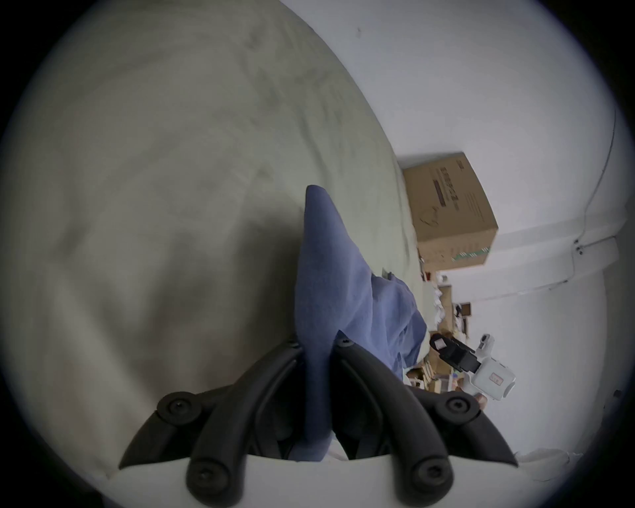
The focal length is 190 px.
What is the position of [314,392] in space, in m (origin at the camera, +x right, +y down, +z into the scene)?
(-0.002, 0.067, 0.076)

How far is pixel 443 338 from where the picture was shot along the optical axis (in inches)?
12.06

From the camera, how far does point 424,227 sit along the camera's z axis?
944 millimetres

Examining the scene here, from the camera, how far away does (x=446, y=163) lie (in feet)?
3.182

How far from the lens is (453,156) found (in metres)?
0.946

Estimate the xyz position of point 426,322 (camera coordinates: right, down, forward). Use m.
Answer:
(0.593, 0.369, 0.880)

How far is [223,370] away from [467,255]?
1.336 metres

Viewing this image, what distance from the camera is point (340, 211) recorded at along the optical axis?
206 millimetres

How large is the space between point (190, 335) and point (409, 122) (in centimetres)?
125.4

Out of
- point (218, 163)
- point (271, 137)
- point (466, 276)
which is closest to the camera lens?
point (218, 163)

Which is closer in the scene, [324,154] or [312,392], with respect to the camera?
[312,392]

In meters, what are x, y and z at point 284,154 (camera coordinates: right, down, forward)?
(-0.027, -0.083, 0.141)

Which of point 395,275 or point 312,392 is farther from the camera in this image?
point 395,275

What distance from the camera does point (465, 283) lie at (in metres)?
2.438

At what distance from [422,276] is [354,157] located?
0.952 m

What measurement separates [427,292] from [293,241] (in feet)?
3.489

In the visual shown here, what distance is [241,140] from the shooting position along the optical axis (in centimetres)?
10.5

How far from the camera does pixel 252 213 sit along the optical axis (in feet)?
0.358

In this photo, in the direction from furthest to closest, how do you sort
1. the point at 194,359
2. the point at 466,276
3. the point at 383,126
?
1. the point at 466,276
2. the point at 383,126
3. the point at 194,359

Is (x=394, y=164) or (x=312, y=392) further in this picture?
(x=394, y=164)

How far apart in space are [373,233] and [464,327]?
314.6 centimetres

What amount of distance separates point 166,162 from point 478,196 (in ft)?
4.129

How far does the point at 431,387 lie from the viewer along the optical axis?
47.44 inches
